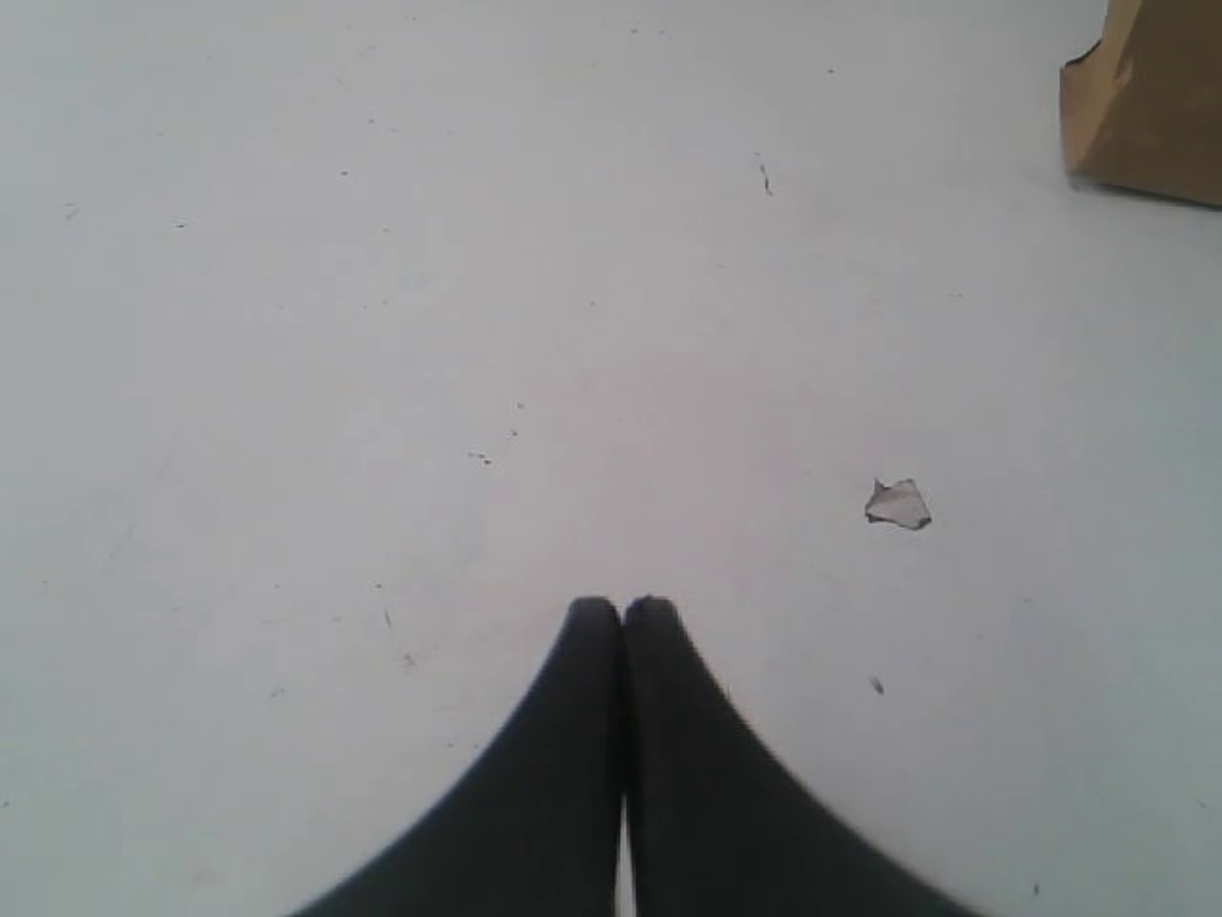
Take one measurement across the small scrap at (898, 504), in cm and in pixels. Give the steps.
Actual span ≈ 2.0 cm
Opposite edges: (865, 504), (927, 504)
Span in pixels = 927 − 865 = 62 px
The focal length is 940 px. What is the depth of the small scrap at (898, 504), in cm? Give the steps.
Depth = focal length × actual span / span in pixels = 940 × 2.0 / 62 = 30.3 cm
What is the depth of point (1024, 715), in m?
0.26
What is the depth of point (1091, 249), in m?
0.43
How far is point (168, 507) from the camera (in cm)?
31.0
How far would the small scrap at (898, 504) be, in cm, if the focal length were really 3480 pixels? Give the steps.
Depth = focal length × actual span / span in pixels = 3480 × 2.0 / 62 = 112.3 cm
